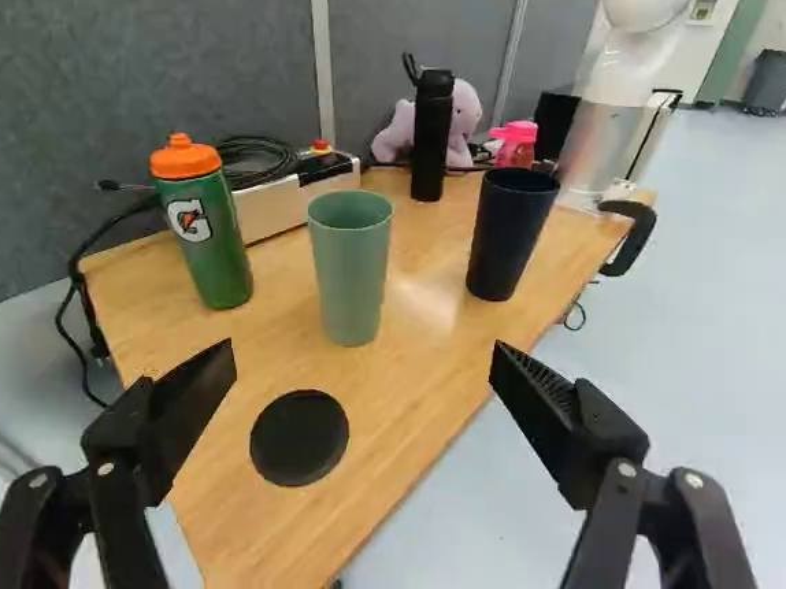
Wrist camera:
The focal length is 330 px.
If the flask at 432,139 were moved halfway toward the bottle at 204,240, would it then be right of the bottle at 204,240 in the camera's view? Yes.
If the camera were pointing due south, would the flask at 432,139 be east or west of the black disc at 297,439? West.
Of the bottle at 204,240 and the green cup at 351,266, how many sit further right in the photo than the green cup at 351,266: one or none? None.
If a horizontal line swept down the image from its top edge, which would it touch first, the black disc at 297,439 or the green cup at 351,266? The green cup.
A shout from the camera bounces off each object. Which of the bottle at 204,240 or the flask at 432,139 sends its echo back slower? The flask.
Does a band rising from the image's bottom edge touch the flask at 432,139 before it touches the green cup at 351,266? No.
